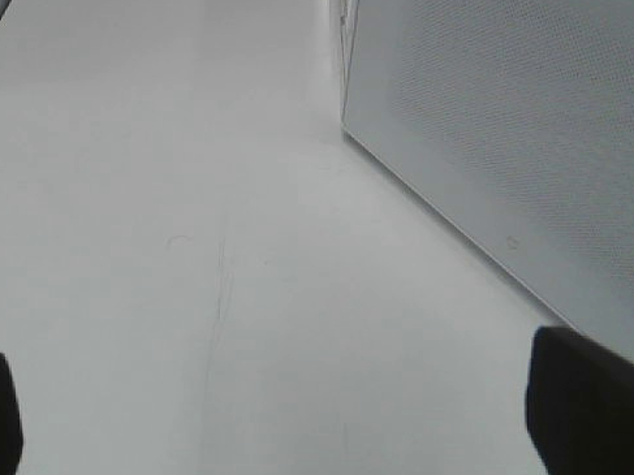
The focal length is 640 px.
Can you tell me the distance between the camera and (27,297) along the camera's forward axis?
42.8 cm

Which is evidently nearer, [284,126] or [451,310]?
[451,310]

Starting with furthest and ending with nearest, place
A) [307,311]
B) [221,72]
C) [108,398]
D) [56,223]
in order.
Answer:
[221,72]
[56,223]
[307,311]
[108,398]

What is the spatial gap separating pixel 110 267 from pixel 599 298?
0.319 metres

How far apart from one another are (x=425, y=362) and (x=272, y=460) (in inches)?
4.58

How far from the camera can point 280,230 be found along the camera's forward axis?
482mm

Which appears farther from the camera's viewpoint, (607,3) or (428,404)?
(428,404)

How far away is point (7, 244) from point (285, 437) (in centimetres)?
24.8

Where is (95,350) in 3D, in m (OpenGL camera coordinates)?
(-0.142, -0.073, -0.407)

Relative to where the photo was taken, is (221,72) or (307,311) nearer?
(307,311)

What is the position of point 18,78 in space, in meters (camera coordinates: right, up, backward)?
(-0.274, 0.146, -0.577)

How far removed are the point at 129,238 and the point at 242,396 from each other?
0.152 meters

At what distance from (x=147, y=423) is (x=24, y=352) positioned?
97 millimetres

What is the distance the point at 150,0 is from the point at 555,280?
0.499 m

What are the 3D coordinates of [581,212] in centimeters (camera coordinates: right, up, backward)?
(15.0, 1.4, -37.9)

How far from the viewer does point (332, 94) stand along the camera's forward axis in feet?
1.933

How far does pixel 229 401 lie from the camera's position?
15.41 inches

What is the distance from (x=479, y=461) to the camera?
1.249ft

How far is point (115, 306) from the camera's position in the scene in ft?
1.407

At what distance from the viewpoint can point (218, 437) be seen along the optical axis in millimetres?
377

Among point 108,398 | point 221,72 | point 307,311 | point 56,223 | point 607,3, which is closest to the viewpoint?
point 607,3

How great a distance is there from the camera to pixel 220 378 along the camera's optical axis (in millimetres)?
401

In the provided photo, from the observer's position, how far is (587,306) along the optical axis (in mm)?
410
